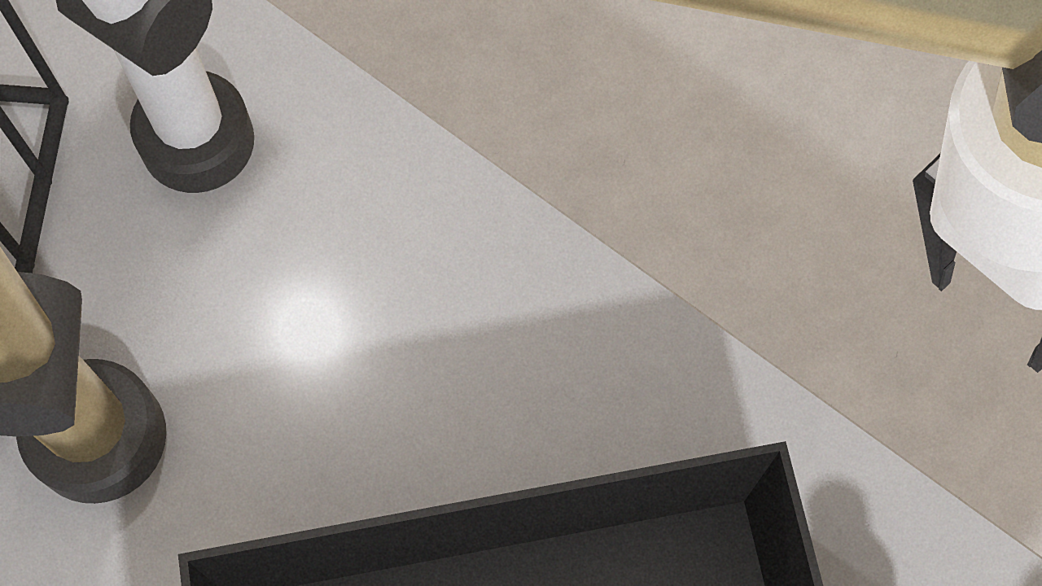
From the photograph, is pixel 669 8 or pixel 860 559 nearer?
pixel 860 559

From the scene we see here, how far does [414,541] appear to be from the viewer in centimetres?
76.0

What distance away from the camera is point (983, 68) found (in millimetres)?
509

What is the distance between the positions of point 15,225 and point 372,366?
23.7 cm

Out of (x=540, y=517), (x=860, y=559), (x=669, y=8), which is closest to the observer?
(x=540, y=517)

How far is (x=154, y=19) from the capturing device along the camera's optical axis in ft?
2.37

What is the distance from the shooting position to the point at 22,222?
2.922ft

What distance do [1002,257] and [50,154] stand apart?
23.16 inches

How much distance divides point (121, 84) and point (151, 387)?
20.2cm

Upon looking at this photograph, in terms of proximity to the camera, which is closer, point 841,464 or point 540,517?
point 540,517

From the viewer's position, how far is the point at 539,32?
1.69 meters

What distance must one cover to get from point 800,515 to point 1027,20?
0.36 metres

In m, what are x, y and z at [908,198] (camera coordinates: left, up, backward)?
(-0.427, 0.105, -1.618)

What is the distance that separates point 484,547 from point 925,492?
0.831 feet

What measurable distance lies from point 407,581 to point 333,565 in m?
0.05

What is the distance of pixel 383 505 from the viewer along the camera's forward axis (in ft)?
2.73

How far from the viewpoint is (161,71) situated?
759 millimetres

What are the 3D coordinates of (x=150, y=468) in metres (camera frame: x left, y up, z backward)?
(0.209, -0.099, -0.827)

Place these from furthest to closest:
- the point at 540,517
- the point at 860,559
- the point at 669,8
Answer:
the point at 669,8, the point at 860,559, the point at 540,517

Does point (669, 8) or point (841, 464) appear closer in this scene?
point (841, 464)

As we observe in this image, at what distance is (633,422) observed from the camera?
0.85 m

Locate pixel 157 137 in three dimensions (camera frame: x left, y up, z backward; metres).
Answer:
(0.216, 0.092, -0.872)

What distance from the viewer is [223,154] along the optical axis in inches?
34.28
